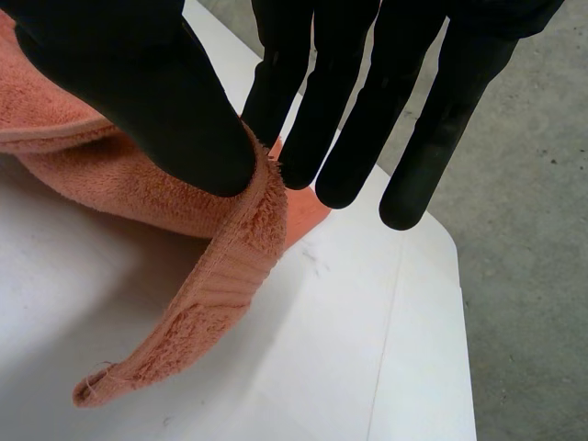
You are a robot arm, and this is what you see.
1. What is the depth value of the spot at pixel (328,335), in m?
0.317
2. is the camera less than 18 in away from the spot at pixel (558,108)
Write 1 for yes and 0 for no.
0
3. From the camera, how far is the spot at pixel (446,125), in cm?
11.8
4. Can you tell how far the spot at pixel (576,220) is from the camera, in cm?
62.7
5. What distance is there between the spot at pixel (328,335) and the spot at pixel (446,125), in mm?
241
